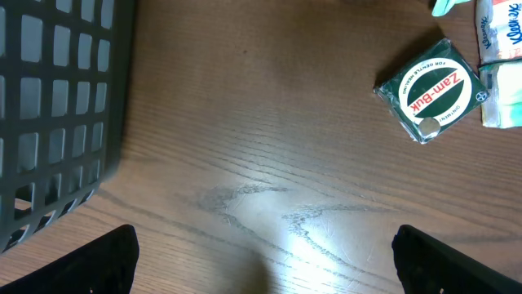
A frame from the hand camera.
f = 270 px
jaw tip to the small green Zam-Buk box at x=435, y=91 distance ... 202 mm
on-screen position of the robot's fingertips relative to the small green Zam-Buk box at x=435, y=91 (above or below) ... below
